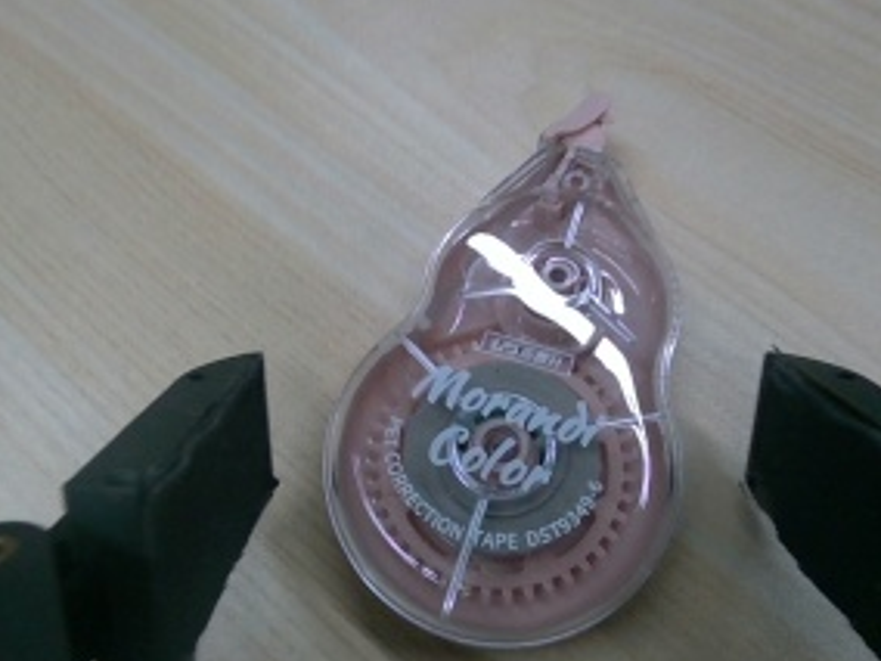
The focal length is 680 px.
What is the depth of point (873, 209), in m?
0.12
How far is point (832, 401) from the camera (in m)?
0.08
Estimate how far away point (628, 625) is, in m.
0.10
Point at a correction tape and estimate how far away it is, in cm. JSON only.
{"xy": [504, 470], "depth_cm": 9.2}
